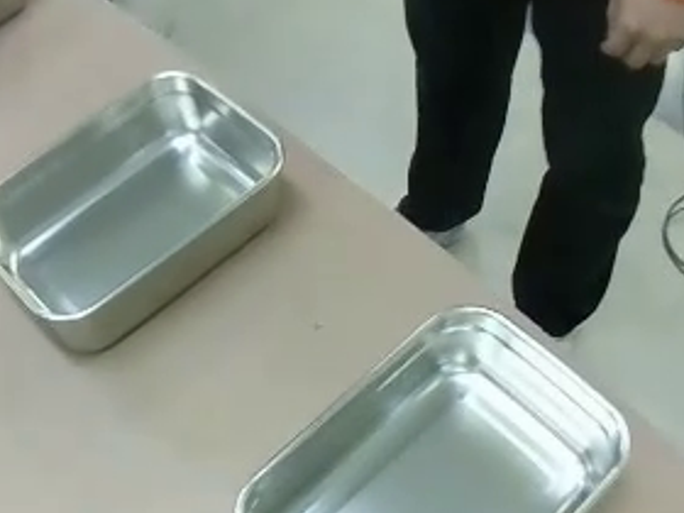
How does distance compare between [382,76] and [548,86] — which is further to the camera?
[382,76]

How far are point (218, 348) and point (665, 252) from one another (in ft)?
4.17

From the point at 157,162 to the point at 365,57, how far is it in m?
1.43

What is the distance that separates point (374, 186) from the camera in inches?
68.34

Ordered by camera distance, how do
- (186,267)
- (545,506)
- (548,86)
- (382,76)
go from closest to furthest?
(545,506), (186,267), (548,86), (382,76)

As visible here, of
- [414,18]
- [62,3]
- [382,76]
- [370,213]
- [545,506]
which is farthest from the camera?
[382,76]

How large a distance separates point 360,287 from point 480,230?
3.723ft

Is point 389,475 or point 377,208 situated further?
point 377,208

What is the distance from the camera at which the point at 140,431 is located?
486 mm

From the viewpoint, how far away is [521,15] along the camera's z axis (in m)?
1.14

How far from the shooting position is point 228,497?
0.46 metres

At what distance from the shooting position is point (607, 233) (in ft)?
4.10

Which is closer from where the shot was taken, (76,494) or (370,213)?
(76,494)

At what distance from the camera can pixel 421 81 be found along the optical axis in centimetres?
131.0

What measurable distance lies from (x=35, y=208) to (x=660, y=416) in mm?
1157

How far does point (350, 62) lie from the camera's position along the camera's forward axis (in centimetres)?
195.2

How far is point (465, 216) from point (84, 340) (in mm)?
1140

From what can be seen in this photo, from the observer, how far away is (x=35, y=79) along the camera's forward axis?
66.2 cm

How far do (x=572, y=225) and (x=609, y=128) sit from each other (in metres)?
0.22

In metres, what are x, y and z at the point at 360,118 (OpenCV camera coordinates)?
(0.042, -0.291, 1.848)

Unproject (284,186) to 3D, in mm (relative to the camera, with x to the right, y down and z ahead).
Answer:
(-38, -47, 589)

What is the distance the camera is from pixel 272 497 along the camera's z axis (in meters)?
0.43

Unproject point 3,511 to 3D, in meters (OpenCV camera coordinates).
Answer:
(-0.190, 0.142, 0.457)
